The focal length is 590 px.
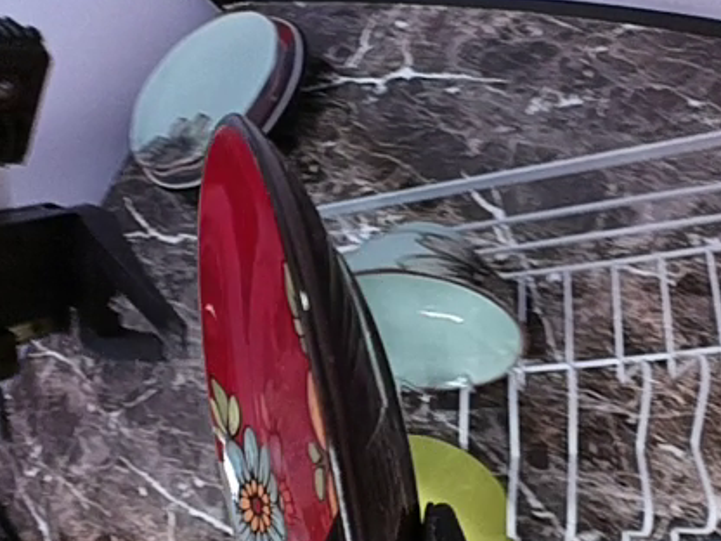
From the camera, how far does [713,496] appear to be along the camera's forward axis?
0.907ft

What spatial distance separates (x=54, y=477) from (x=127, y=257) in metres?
0.467

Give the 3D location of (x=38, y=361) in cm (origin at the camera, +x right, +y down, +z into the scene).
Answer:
(-38.8, 11.4, 64.4)

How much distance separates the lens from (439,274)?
268 millimetres

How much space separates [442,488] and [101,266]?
7.10 inches

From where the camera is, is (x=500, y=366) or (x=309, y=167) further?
(x=309, y=167)

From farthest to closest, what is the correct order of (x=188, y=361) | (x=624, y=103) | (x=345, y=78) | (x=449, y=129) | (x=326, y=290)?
(x=345, y=78), (x=188, y=361), (x=449, y=129), (x=624, y=103), (x=326, y=290)

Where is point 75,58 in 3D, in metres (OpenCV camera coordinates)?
(-0.362, -0.260, 0.656)

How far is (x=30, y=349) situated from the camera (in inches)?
26.17

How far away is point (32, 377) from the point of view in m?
0.640

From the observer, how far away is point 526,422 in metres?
0.351

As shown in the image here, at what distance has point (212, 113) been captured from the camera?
1.840 feet

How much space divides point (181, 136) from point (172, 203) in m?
0.082

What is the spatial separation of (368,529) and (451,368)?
0.289m

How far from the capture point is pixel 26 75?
18.6 centimetres

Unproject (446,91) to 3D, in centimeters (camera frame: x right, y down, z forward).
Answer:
(7.2, -15.1, 48.2)

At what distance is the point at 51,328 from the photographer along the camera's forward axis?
242mm

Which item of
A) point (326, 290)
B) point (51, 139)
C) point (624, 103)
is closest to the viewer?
point (326, 290)

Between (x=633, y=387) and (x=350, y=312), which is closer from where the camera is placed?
(x=350, y=312)

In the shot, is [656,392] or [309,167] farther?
[309,167]

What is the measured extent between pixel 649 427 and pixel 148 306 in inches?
10.89

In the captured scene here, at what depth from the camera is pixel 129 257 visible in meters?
0.222

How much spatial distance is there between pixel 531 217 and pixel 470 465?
0.185 metres
